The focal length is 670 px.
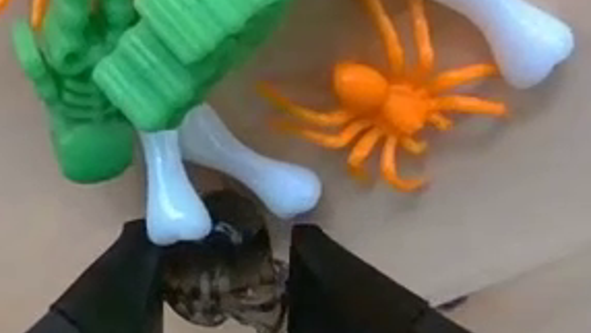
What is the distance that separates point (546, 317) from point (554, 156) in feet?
0.114

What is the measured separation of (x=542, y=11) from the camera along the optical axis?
9.1 centimetres

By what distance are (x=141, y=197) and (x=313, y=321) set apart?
0.114 feet

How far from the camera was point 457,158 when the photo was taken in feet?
0.346

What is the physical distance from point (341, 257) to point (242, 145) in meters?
0.020

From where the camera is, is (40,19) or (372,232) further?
(372,232)

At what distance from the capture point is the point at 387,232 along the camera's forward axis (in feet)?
0.370

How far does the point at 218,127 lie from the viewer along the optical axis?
0.291 ft

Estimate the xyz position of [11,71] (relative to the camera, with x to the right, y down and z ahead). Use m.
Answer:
(-0.040, -0.014, 0.089)

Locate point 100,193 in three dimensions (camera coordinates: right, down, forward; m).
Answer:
(-0.031, 0.004, 0.103)

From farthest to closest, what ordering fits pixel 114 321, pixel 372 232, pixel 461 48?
pixel 372 232
pixel 461 48
pixel 114 321

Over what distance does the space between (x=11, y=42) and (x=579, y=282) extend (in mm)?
99

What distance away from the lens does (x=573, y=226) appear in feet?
0.378

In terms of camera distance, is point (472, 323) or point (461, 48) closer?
point (461, 48)

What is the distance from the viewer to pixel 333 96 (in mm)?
92

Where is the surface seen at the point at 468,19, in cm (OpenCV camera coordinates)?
(2.1, -1.8, 8.9)

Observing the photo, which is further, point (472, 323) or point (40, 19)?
point (472, 323)

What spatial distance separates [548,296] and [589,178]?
25 millimetres

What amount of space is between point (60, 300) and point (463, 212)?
65 millimetres

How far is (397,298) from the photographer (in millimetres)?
82

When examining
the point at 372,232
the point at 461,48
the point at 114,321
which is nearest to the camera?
the point at 114,321

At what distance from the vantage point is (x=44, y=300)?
116 millimetres

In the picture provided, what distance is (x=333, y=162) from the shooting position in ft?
0.337
